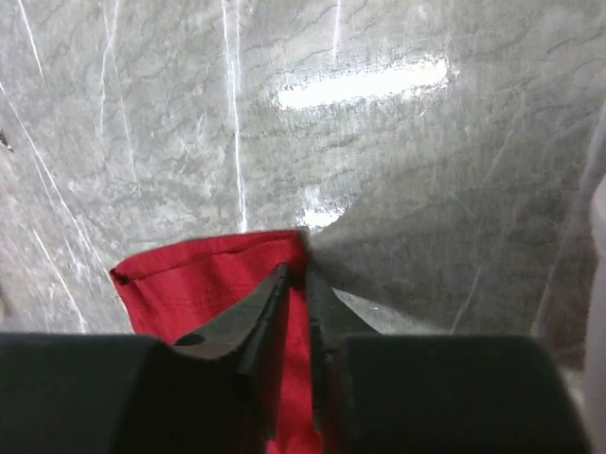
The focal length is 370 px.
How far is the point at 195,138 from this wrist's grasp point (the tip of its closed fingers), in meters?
0.07

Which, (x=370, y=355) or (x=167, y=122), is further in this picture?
(x=167, y=122)

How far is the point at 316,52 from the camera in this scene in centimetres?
11.2

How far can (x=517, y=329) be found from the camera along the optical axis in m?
0.11

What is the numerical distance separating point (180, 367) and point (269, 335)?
0.177 feet

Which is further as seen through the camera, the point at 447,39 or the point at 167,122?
the point at 167,122

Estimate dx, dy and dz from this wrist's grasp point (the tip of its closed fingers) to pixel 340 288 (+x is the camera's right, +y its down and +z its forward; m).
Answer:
(0.017, 0.006, -0.001)

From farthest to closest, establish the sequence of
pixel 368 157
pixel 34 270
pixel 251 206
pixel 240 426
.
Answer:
pixel 34 270, pixel 251 206, pixel 368 157, pixel 240 426

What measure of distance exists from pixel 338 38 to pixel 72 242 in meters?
0.28

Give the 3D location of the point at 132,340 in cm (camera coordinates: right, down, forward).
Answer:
(-1.6, 1.1, 3.4)

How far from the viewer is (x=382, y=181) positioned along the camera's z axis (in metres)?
0.12

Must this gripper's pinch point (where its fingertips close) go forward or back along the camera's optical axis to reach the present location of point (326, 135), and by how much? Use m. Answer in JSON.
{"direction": "back", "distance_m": 0.027}

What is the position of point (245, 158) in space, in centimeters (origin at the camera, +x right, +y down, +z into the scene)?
(-2.5, -2.6, 14.7)

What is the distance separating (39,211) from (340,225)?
0.948ft

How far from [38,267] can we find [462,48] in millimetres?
429

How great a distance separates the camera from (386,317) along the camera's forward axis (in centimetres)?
14.0

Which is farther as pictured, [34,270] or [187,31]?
[34,270]

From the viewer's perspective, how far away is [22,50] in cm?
21.0

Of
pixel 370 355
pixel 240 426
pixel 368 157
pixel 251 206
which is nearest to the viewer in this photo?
pixel 370 355

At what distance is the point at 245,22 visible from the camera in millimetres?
121

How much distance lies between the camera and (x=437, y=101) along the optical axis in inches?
3.89

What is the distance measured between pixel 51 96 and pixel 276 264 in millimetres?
173

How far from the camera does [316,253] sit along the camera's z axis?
14.7 centimetres

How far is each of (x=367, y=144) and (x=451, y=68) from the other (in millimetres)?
32

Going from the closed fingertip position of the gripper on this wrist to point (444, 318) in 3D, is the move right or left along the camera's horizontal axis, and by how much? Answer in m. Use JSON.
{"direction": "right", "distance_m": 0.051}

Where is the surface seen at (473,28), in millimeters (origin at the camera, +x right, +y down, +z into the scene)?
(39, -47, 87)

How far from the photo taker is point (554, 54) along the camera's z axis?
0.08 meters
